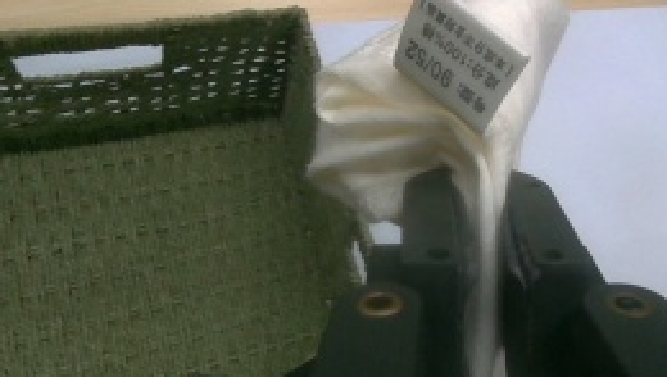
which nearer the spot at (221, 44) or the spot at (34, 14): the spot at (221, 44)
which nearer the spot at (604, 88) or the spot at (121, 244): the spot at (121, 244)
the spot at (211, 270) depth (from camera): 39.8 centimetres
